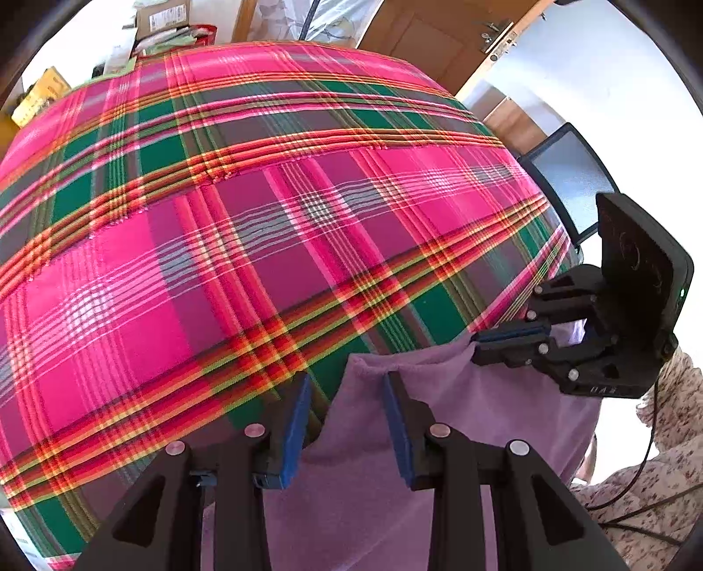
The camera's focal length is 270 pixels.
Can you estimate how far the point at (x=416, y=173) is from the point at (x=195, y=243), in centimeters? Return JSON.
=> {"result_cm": 19.2}
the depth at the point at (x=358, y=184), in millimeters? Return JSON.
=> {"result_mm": 185}
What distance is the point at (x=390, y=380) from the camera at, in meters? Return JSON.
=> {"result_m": 0.113}
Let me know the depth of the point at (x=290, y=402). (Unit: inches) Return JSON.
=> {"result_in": 3.7}
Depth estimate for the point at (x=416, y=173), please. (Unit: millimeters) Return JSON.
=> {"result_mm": 218}
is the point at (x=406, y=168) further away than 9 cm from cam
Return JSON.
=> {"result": true}
